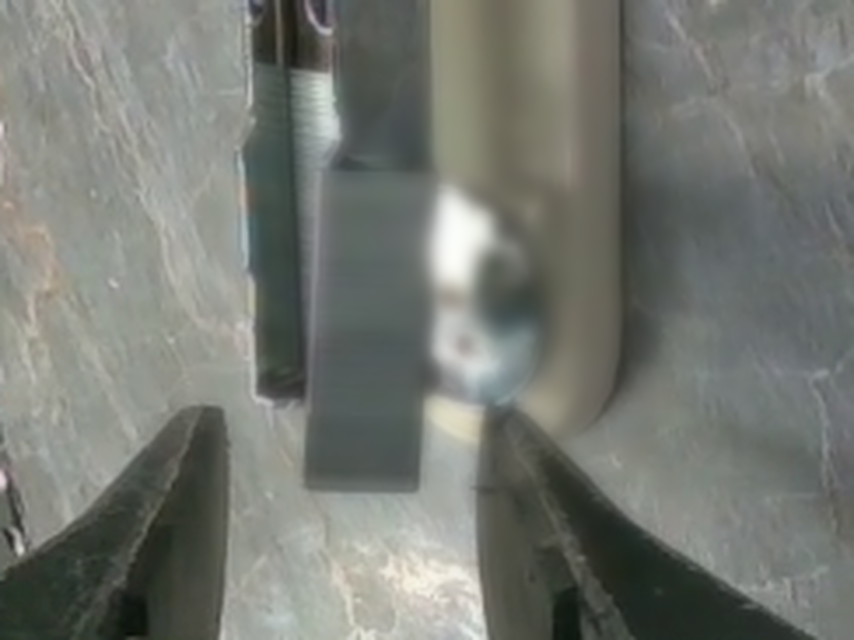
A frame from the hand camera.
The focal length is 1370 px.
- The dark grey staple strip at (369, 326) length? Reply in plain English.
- 36 mm, roughly.
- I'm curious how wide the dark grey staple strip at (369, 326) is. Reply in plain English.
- That'd be about 13 mm.
